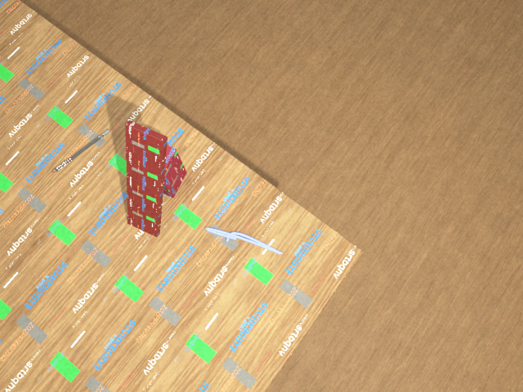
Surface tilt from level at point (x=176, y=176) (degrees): 90
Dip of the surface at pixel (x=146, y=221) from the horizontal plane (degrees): 61
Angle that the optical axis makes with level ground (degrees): 76
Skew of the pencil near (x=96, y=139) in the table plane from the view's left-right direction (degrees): 41
